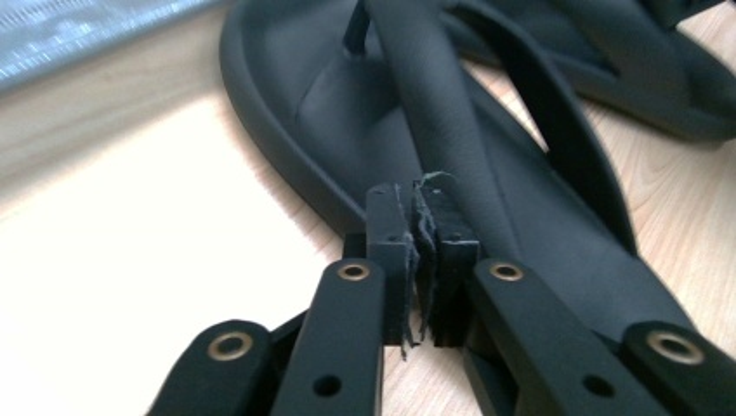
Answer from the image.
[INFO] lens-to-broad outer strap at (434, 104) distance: 5.2 inches.
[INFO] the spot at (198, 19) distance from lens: 7.3 inches.
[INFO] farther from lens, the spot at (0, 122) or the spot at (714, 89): The spot at (714, 89).
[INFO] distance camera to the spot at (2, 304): 4.7 inches.
